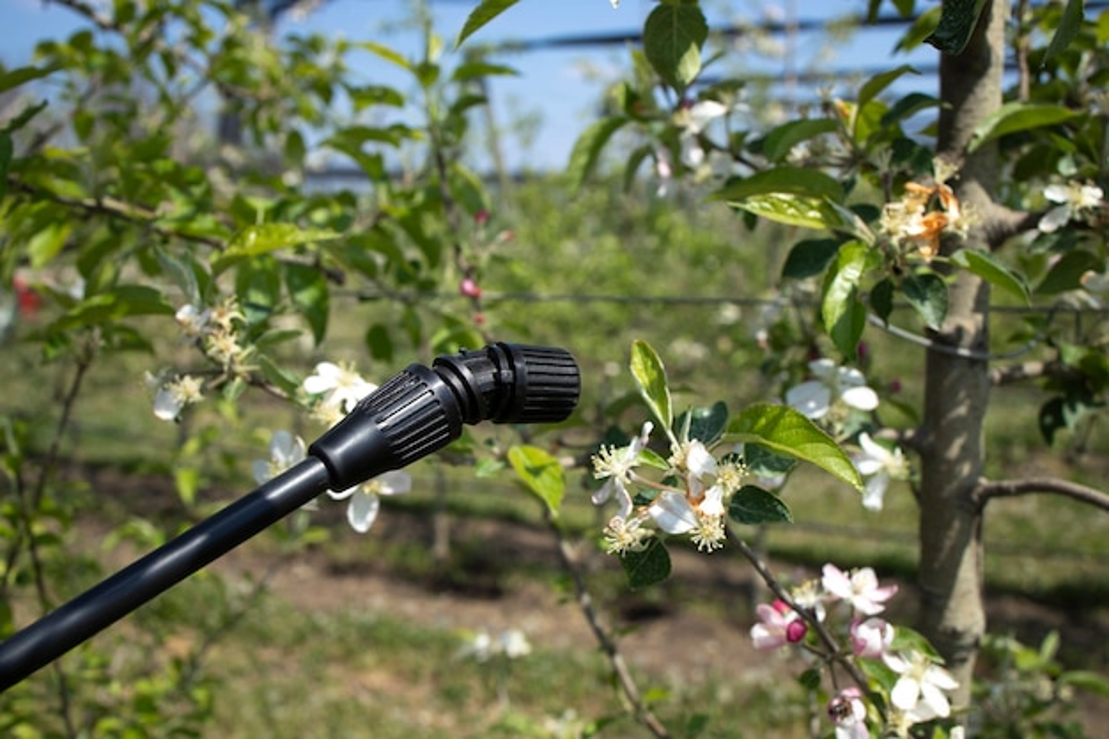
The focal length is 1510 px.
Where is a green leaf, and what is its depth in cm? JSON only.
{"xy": [794, 440], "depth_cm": 57.2}
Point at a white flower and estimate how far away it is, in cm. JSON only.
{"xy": [619, 470], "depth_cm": 58.1}
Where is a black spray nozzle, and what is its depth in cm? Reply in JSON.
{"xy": [447, 406], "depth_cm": 53.5}
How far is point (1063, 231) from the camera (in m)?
0.754
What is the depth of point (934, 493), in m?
0.785
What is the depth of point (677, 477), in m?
0.602
